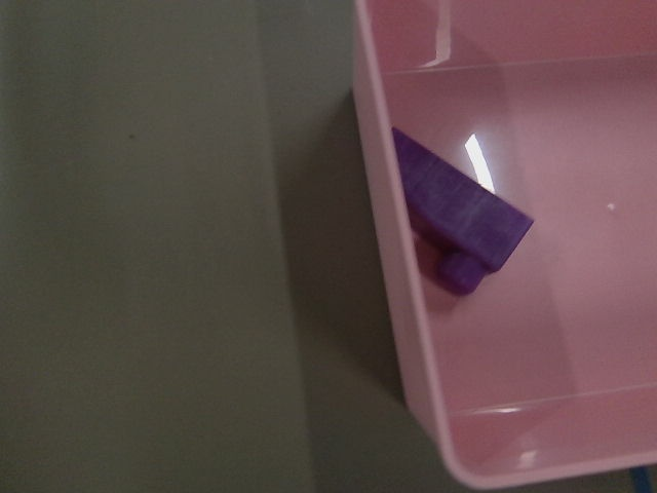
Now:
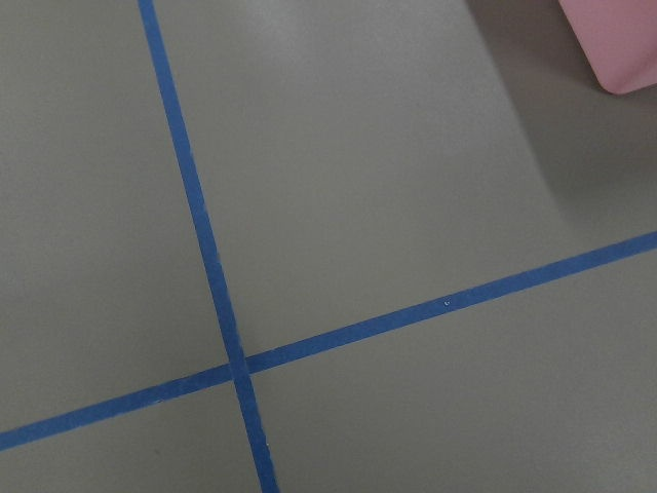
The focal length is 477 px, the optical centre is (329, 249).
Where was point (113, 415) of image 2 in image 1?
out of view
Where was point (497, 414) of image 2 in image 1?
out of view
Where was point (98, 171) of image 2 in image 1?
out of view
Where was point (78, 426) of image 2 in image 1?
out of view
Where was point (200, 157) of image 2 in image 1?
out of view
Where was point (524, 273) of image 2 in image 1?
out of view
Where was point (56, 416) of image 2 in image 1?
out of view
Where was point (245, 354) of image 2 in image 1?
out of view
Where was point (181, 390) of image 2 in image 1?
out of view
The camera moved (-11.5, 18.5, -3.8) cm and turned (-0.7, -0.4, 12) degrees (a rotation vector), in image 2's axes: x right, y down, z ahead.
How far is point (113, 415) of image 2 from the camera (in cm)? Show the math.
In image 1: out of view, so can't triangulate
Depth ≈ 27.9 cm
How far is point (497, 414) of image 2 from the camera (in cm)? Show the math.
In image 1: out of view, so can't triangulate
Depth ≈ 27.8 cm
